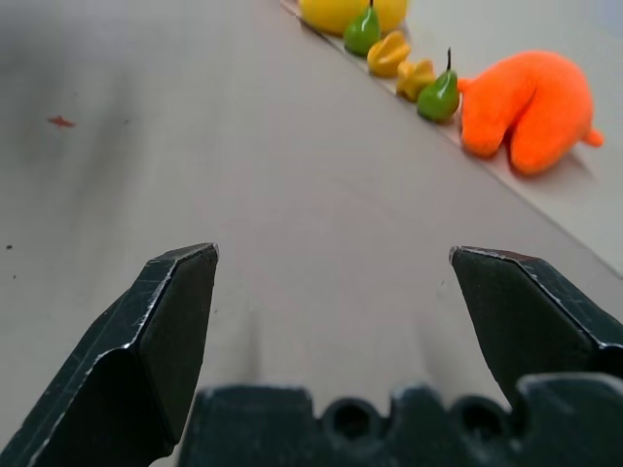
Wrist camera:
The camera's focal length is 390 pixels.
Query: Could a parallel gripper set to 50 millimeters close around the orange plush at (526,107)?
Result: No.
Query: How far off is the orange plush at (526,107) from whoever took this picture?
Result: The depth is 26.4 centimeters.
